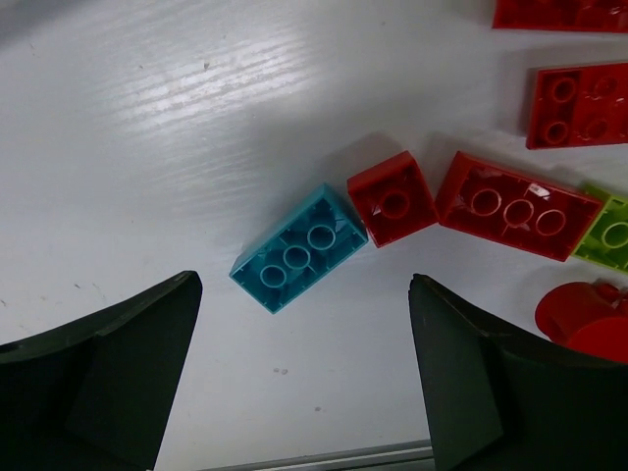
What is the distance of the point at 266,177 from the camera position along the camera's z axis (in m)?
0.19

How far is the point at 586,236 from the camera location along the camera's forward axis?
172 mm

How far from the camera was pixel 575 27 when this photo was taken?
13.8cm

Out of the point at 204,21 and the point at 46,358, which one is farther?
the point at 204,21

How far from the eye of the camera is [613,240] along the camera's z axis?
0.575ft

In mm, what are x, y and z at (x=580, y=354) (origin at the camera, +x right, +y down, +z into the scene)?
(52, 23, 75)

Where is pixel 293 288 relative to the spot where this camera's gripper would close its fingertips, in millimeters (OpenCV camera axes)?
(-4, 8, 45)

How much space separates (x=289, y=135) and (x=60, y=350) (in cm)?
13.3

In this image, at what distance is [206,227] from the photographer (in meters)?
0.20

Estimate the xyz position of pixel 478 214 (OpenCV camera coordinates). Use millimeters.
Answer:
(74, -11, 172)

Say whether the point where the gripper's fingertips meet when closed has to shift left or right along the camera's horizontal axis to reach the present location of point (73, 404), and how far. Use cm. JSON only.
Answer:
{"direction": "left", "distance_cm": 4.2}

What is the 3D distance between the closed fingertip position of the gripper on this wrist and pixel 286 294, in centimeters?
4.9

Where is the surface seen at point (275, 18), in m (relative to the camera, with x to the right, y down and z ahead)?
(-0.016, -0.093, 0.161)

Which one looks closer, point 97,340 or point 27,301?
point 97,340

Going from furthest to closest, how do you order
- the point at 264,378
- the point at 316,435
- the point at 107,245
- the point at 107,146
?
the point at 316,435
the point at 264,378
the point at 107,245
the point at 107,146

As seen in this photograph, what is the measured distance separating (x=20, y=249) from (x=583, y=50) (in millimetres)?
296

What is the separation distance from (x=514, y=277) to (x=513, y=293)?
0.01 meters

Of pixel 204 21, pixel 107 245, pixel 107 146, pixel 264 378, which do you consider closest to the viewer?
pixel 204 21

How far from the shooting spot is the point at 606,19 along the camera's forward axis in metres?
0.14

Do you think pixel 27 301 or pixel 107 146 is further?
pixel 27 301

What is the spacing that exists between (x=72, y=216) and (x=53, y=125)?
0.05m

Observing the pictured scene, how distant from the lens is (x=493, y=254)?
0.664ft

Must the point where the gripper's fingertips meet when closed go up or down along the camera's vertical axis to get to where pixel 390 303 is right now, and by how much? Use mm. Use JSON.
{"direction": "down", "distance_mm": 20}

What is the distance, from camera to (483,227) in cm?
17.5

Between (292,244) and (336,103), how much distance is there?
67 millimetres

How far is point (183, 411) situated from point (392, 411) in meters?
0.14

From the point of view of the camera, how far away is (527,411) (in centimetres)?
6.1
